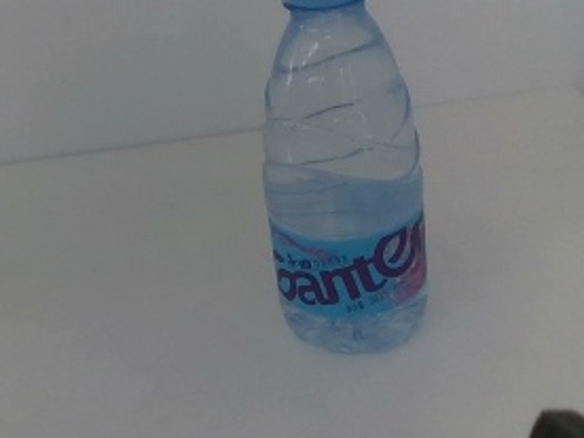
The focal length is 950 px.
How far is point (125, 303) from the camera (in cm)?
47.6
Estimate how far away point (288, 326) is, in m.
0.438
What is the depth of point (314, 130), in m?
0.368
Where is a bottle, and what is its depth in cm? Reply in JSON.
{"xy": [339, 134], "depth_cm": 36.6}
